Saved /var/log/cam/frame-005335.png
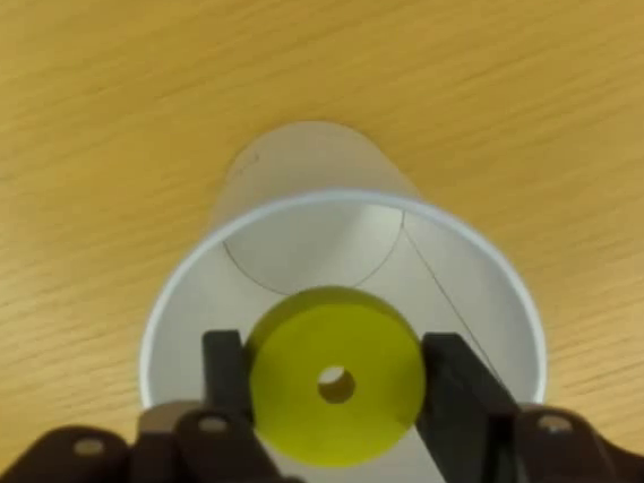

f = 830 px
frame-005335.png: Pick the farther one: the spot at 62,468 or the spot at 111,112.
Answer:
the spot at 111,112
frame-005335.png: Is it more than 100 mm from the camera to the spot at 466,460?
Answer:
yes
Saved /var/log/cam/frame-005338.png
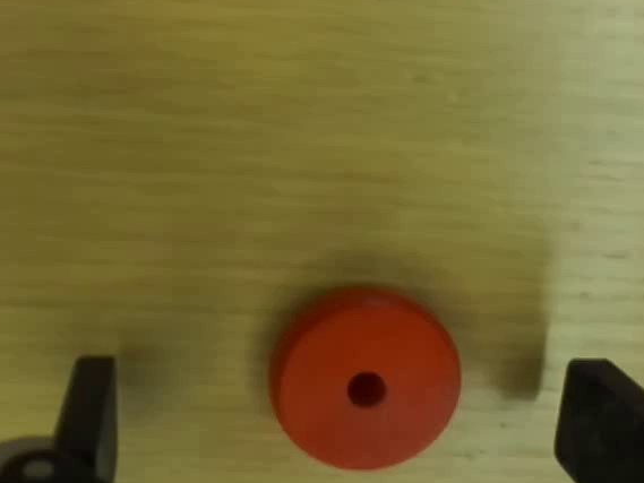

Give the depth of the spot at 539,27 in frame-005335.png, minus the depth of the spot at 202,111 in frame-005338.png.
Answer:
114 mm
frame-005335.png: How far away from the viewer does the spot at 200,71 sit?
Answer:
261 mm
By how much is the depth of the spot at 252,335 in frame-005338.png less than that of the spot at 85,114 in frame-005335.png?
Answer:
98 mm
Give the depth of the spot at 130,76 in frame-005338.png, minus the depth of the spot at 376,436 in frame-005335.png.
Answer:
-24 mm
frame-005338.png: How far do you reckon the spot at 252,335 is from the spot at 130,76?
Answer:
56 mm
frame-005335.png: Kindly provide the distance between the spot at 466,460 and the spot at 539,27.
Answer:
160 mm
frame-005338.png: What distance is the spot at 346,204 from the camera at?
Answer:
161 mm
